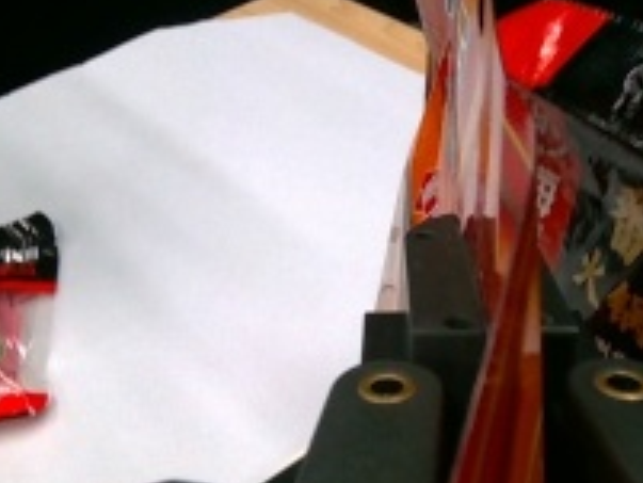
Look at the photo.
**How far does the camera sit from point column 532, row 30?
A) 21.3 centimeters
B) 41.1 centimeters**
A) 21.3 centimeters

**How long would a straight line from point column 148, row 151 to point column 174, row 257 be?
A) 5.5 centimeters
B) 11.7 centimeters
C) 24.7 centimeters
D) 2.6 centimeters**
B) 11.7 centimeters

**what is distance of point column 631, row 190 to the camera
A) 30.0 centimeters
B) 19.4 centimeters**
B) 19.4 centimeters

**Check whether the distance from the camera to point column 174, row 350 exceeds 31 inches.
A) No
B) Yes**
A) No

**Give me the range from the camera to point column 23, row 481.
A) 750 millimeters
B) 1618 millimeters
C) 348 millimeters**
C) 348 millimeters

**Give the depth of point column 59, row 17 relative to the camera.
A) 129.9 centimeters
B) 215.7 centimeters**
A) 129.9 centimeters

